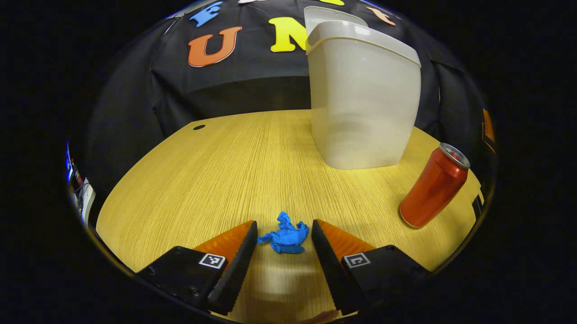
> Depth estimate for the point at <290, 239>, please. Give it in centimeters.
11.6 centimetres
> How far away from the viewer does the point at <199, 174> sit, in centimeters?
21.7 centimetres
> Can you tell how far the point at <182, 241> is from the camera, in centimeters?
10.9 centimetres
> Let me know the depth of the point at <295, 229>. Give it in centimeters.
12.8 centimetres
